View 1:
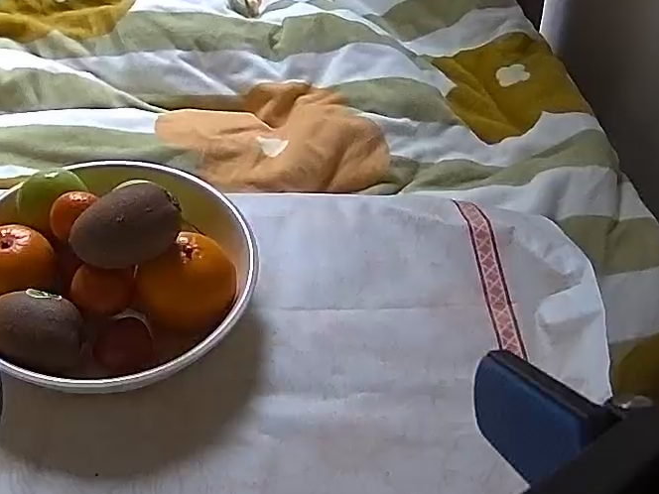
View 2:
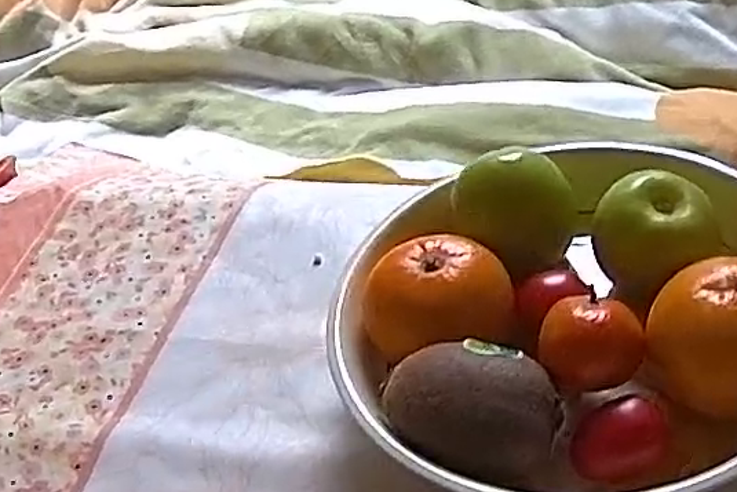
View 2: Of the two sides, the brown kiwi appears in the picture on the right.
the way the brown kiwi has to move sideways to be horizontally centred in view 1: right.
